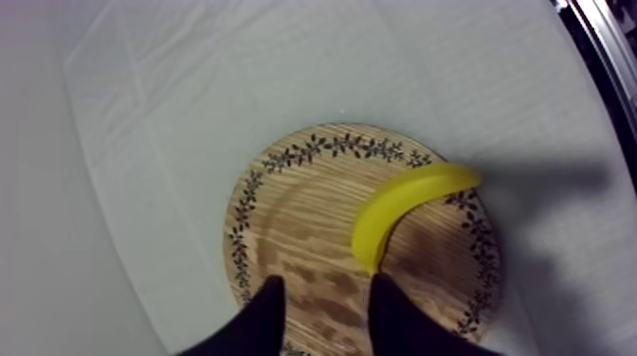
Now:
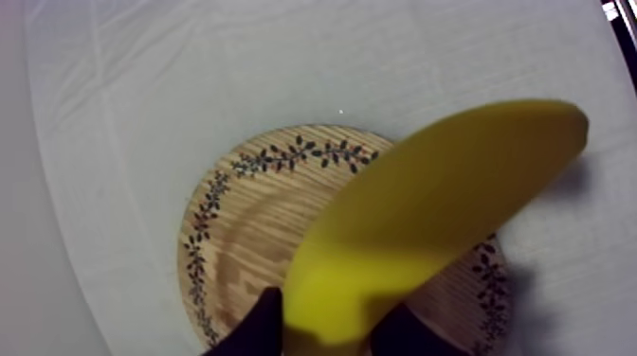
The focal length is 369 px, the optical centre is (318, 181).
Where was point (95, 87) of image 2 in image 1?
[139, 114]
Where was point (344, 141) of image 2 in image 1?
[347, 134]
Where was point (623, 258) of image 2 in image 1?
[596, 205]
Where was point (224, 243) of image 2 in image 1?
[262, 230]
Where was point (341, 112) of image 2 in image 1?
[343, 111]
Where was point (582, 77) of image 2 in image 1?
[531, 57]
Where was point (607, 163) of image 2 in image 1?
[564, 125]
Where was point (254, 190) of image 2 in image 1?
[282, 182]
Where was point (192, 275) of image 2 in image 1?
[237, 261]
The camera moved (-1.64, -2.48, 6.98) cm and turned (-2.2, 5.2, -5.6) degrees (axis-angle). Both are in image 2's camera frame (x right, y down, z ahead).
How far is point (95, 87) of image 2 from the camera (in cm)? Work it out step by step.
Same point in image 1: (139, 114)
Lens distortion: too large to triangulate
Depth by eye ≈ 35.6 cm
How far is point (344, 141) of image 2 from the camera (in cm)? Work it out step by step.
Same point in image 1: (347, 134)
Lens distortion: small
Without the rotation = (347, 134) rotated by (2.2, -5.2, 5.6) degrees = (319, 121)
Disparity in x = 319 − 344 = -25 px
Pixels from centre = 319 − 318 = 1 px
Depth = (focal length × move right − pixels from centre × move ahead) / disparity = (369 × (-1.64) − 1 × 6.98) / (-25) = (-605.16 − 6.98) / (-25) = -612.14 / (-25) = 24.5 cm
